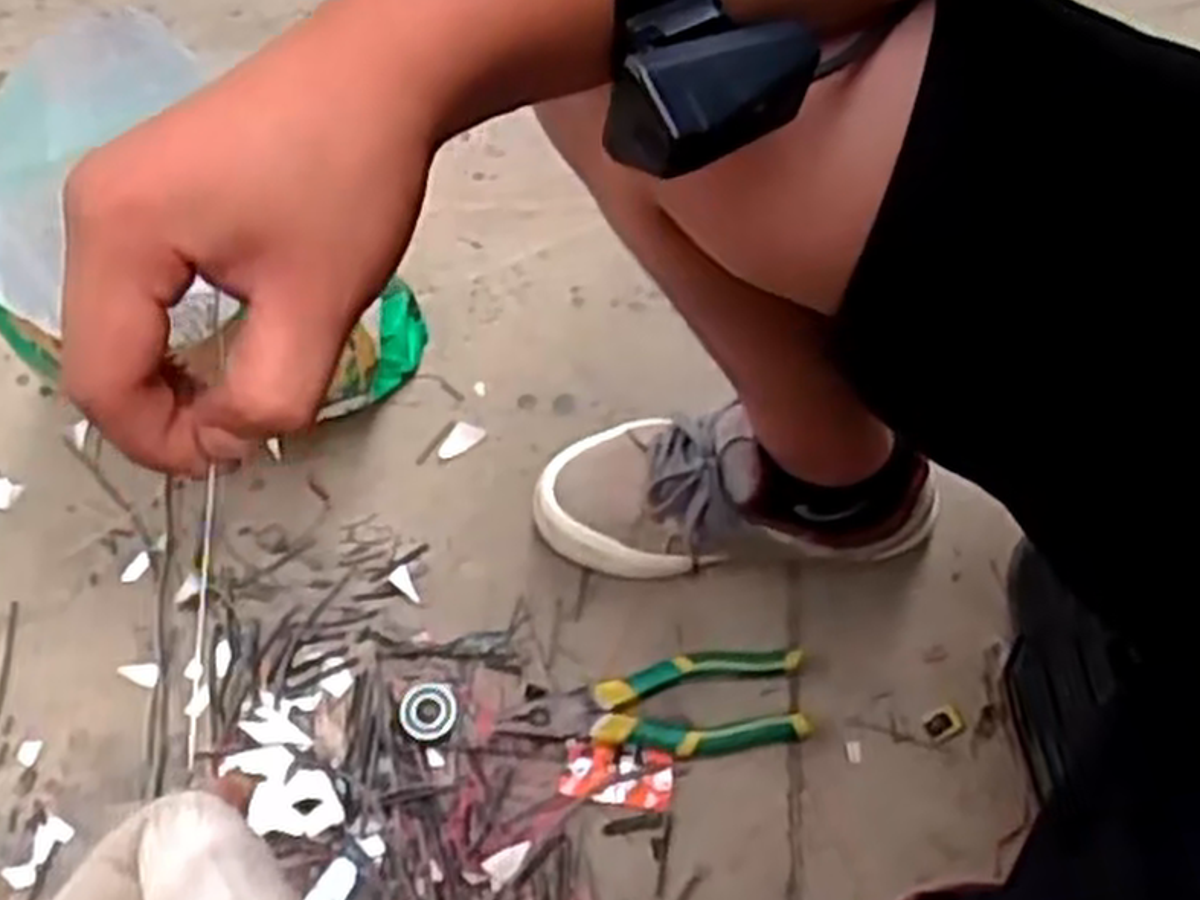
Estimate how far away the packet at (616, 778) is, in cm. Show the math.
Opposite edges: (564, 766), (674, 789)
Physical span across the view ≈ 7.1 cm
Span in pixels = √((674 − 564)² + (789 − 766)²) = 112 px
Focal length ≈ 1190 px
Depth = focal length × physical span / span in pixels = 1190 × 7.1 / 112 = 75.4 cm
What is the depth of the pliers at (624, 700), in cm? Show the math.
Opposite edges: (513, 714), (796, 674)
Physical span across the view ≈ 18.5 cm
Span in pixels = √((796 − 513)² + (714 − 674)²) = 286 px
Depth = focal length × physical span / span in pixels = 1190 × 18.5 / 286 = 77.0 cm
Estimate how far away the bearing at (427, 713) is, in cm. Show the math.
Opposite edges: (427, 681), (427, 744)
Physical span across the view ≈ 4.1 cm
Span in pixels = 744 − 681 = 63 px
Depth = focal length × physical span / span in pixels = 1190 × 4.1 / 63 = 77.4 cm
